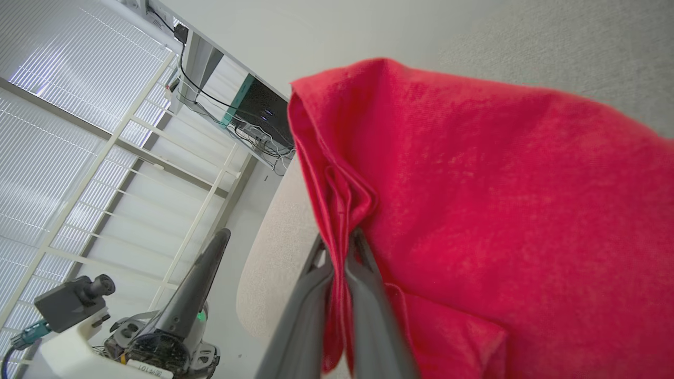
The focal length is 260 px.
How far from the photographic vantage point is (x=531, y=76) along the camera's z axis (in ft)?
0.666

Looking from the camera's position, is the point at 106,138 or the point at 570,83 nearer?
the point at 570,83

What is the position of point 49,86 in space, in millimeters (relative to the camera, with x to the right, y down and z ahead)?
(-2029, -875, 1712)

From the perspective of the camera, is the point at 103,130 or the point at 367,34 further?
the point at 103,130

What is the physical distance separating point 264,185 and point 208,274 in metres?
2.006

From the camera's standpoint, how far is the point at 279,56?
2.742 feet

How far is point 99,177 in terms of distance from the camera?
1.896 m

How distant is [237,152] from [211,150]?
0.705ft

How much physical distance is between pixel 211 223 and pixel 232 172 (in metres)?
0.494

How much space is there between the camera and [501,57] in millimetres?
240

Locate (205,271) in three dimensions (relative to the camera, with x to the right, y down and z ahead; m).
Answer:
(-0.102, 0.047, 0.199)

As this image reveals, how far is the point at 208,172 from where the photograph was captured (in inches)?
89.49

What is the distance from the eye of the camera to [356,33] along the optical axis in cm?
68.3

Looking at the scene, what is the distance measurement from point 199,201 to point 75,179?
0.842 meters

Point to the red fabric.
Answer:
(500,210)

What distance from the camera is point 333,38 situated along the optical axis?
721mm

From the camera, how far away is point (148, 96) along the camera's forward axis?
2034mm

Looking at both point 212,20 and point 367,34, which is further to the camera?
point 212,20
